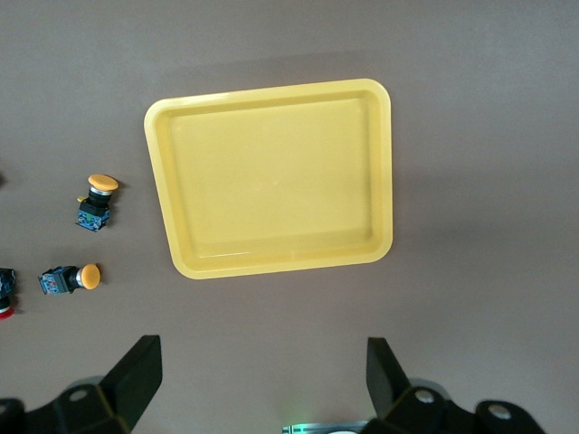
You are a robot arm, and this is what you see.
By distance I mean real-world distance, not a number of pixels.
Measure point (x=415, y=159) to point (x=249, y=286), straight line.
approx. 326 mm
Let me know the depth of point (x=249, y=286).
approx. 572 mm
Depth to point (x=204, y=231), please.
approx. 543 mm
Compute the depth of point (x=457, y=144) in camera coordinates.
approx. 511 mm
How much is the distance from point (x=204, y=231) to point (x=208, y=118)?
approx. 169 mm
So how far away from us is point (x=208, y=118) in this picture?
approx. 494 mm
